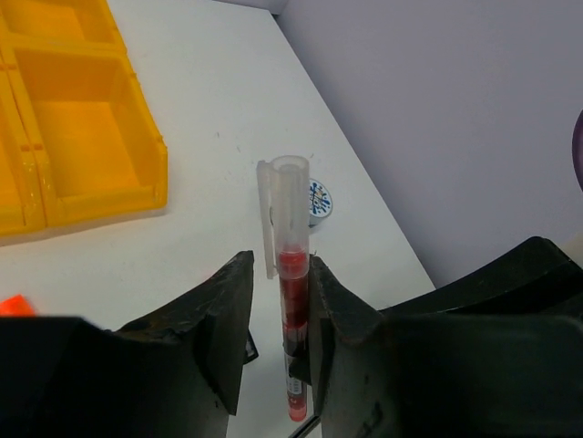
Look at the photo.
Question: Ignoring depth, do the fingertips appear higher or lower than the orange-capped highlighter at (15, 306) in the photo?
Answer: higher

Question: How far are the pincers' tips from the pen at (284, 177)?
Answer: 2.3 inches

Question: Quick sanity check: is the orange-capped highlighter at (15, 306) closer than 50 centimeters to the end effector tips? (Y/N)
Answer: Y

